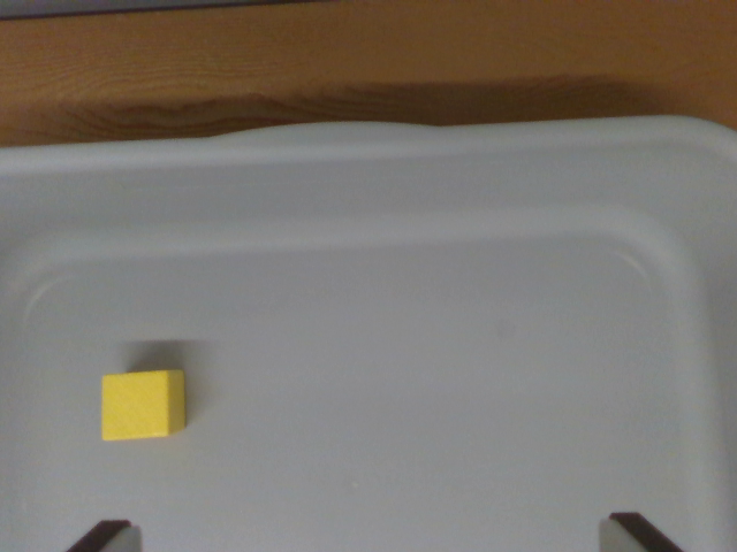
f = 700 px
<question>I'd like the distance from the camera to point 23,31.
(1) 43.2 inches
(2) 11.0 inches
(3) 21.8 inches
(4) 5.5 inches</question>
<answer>(3) 21.8 inches</answer>
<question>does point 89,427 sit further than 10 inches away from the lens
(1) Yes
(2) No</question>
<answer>(1) Yes</answer>
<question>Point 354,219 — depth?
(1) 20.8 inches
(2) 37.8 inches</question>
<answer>(1) 20.8 inches</answer>
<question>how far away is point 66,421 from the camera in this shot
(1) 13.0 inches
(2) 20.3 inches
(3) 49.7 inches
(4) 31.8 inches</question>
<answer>(2) 20.3 inches</answer>
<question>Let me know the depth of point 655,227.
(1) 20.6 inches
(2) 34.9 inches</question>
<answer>(1) 20.6 inches</answer>
